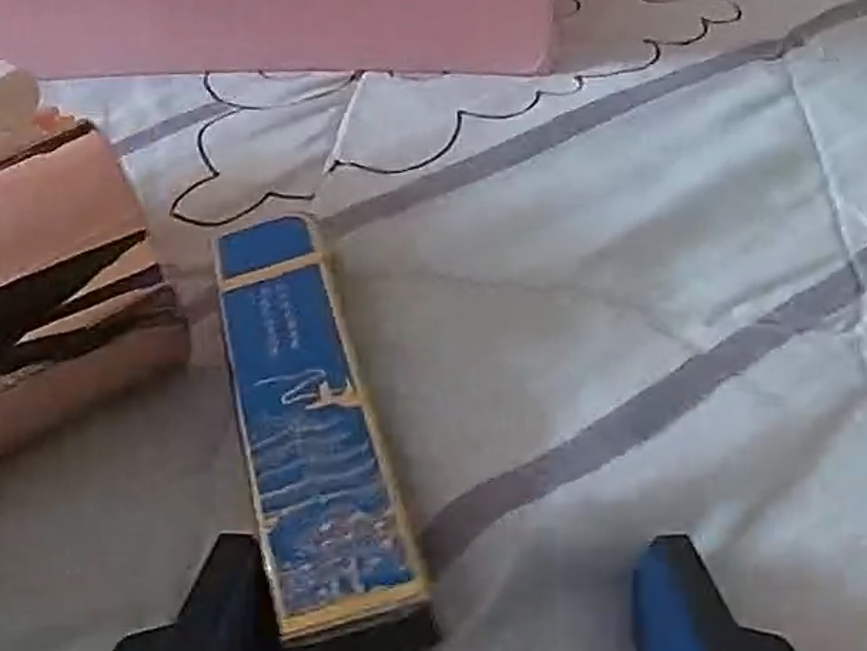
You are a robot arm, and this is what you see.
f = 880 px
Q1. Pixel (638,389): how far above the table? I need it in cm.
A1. 0.0

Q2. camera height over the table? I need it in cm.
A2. 10.9

